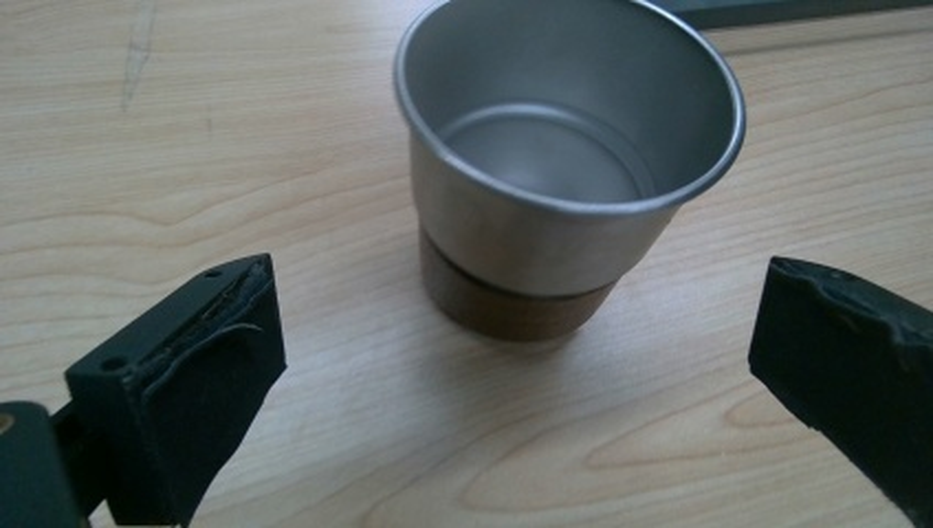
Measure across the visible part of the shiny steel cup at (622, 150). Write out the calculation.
Real span ≈ 6.7 cm
Endpoints: (412, 150), (738, 150)
Apparent span = 738 - 412 = 326 px
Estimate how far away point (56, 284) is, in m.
0.163
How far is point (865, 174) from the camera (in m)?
0.214
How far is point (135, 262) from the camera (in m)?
0.169
